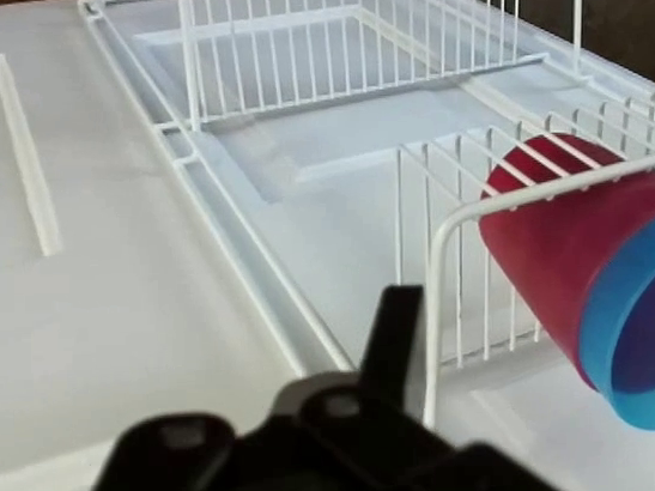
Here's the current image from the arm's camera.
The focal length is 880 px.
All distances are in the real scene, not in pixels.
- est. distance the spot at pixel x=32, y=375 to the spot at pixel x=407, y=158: 25.8 cm
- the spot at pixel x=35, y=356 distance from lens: 43.3 cm
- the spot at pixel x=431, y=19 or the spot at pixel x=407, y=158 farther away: the spot at pixel x=431, y=19
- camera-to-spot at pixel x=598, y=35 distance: 119.1 cm
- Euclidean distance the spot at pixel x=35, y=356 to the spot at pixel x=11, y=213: 15.4 cm
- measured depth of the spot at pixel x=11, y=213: 56.1 cm
